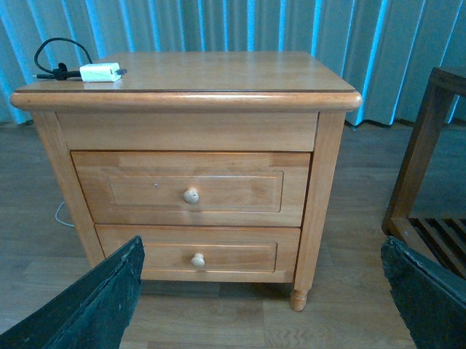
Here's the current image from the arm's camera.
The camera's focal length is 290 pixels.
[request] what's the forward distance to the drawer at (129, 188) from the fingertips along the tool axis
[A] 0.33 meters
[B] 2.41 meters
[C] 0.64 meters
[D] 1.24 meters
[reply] [A] 0.33 meters
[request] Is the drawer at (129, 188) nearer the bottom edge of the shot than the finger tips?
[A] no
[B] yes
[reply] [A] no
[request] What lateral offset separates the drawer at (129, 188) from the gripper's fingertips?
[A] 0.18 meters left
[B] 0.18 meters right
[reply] [A] 0.18 meters left
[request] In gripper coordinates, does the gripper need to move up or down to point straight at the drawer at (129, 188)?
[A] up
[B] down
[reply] [B] down
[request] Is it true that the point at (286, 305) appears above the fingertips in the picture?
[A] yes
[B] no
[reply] [B] no
